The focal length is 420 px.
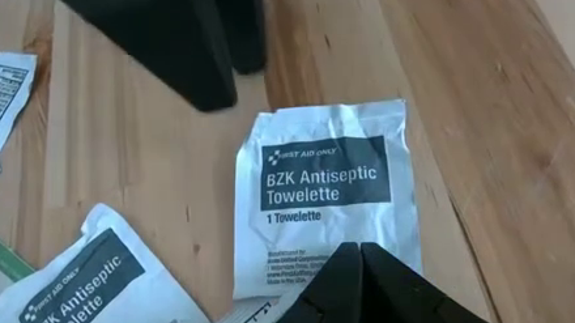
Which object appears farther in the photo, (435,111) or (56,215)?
(56,215)

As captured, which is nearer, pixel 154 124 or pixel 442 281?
pixel 442 281

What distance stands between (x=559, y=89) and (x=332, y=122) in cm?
6.4

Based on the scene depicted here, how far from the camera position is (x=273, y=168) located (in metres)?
0.128

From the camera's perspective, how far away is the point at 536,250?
3.91 inches

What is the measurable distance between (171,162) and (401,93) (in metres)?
0.077

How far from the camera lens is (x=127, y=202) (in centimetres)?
14.2

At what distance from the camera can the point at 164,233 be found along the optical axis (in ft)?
0.438

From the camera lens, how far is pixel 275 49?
0.488ft

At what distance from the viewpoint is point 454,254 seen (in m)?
0.105

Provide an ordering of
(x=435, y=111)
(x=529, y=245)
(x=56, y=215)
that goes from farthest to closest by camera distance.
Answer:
(x=56, y=215) > (x=435, y=111) > (x=529, y=245)

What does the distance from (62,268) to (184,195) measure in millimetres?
44

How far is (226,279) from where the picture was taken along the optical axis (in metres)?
0.121

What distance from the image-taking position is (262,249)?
119mm

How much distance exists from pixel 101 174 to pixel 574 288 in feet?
0.476

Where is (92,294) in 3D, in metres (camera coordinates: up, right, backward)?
(-0.040, -0.058, -0.129)

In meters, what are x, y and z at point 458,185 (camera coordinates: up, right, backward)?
(-0.006, 0.046, -0.112)

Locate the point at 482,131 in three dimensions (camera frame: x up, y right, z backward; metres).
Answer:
(0.008, 0.055, -0.115)

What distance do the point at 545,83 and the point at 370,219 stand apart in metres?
0.063

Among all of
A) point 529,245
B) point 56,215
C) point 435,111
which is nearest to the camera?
point 529,245

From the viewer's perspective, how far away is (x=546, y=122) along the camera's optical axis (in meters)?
0.111

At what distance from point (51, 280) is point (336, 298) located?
0.340 ft

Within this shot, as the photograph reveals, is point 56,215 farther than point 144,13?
Yes
